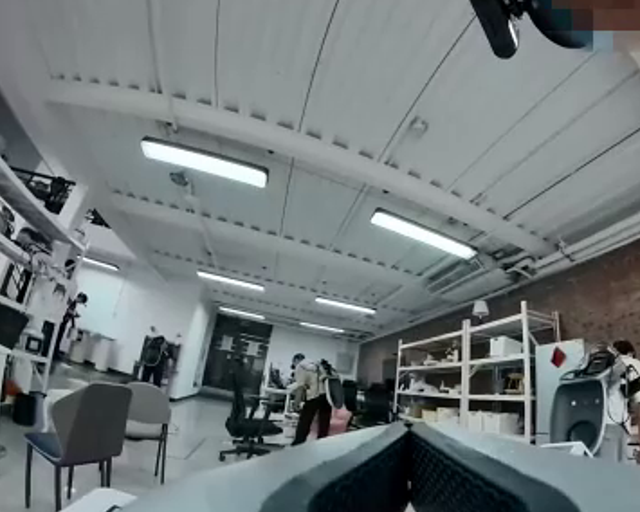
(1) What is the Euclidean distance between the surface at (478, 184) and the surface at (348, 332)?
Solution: roughly 4.19 m
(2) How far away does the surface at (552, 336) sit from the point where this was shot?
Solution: roughly 2.31 m
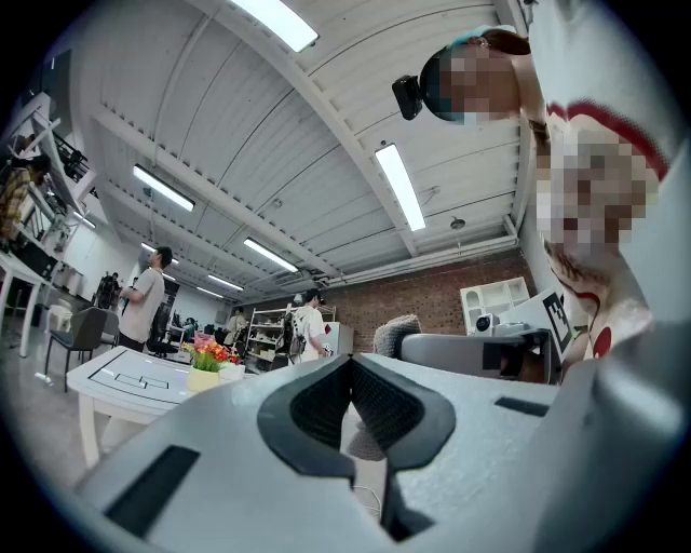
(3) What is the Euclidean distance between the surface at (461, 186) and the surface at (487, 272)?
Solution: roughly 1.60 m
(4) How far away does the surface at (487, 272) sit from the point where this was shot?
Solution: roughly 2.37 m
